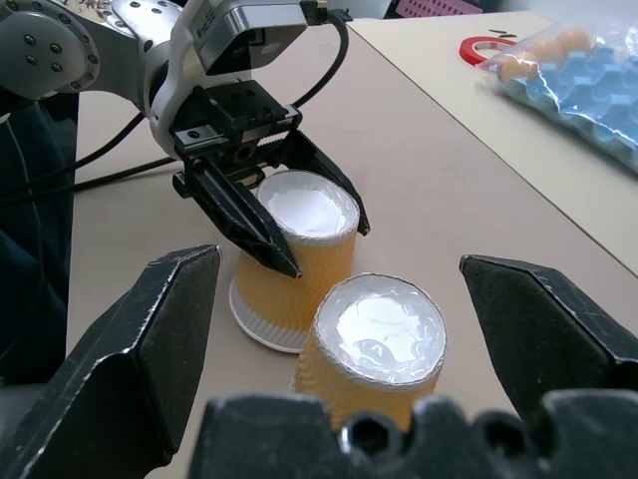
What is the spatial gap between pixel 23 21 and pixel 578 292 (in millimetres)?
276

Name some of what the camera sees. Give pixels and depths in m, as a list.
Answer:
- tan table [430, 189]: 0.357 m

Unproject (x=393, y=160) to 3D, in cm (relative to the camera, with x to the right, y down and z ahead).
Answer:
(7.8, -7.7, 38.6)

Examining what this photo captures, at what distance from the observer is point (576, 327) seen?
2.50 inches

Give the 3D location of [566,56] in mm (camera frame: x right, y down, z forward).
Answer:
(307, -221, 472)

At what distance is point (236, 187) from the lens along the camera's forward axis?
0.193 metres

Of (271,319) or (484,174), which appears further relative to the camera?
(484,174)

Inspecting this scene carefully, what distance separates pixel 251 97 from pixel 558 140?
1.218 ft

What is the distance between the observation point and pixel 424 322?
158mm

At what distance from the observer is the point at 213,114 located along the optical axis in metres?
0.205

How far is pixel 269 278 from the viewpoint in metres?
0.205

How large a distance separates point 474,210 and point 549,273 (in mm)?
282

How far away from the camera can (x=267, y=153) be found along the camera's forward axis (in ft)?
0.793

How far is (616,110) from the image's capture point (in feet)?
1.331

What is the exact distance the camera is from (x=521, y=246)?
12.25 inches

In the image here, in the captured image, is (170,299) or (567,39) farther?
(567,39)

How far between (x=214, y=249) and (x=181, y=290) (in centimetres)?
2.6

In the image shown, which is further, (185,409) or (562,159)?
(562,159)
